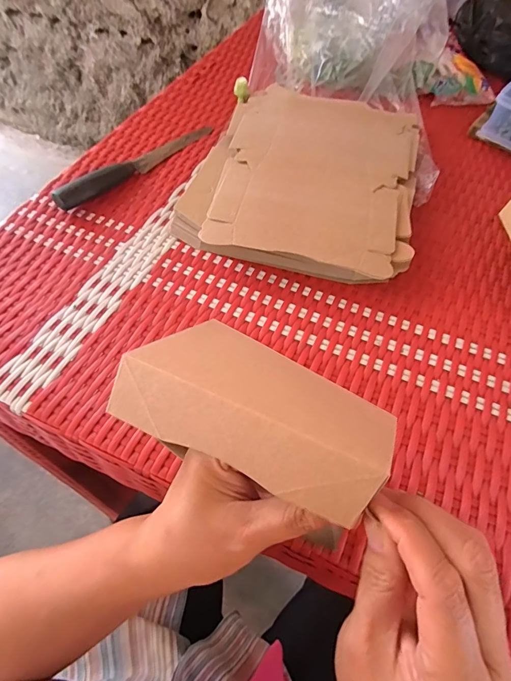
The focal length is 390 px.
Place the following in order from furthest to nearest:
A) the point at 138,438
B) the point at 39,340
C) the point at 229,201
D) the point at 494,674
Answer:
1. the point at 229,201
2. the point at 39,340
3. the point at 138,438
4. the point at 494,674

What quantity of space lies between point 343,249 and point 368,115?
27.0 centimetres

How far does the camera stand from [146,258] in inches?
16.88

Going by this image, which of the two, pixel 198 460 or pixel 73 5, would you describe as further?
pixel 73 5

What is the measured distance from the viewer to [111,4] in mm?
1318

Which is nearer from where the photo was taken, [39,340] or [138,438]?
[138,438]

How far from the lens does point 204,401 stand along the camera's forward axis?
189mm

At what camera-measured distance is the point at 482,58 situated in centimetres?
68.6

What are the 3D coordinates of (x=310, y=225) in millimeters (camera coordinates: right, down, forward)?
(58, -121, 414)

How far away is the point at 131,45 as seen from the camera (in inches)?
54.66

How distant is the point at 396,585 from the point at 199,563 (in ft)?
0.30

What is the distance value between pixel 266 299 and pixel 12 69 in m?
1.96

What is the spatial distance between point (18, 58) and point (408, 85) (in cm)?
174.5

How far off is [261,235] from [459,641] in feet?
1.14

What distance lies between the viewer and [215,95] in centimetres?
63.4

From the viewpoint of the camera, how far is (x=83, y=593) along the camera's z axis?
0.22m

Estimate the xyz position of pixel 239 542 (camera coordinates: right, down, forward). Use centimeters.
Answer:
(-0.8, 9.5, 18.4)

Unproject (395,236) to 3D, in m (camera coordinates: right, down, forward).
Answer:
(0.148, -0.110, 0.416)

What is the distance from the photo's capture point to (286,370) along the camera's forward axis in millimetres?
233

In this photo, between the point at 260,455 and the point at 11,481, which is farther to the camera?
the point at 11,481

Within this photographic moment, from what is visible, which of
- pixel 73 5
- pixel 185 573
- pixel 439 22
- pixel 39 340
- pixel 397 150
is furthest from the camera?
pixel 73 5

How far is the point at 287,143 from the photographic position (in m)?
0.50

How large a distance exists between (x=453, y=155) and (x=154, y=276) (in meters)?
0.46
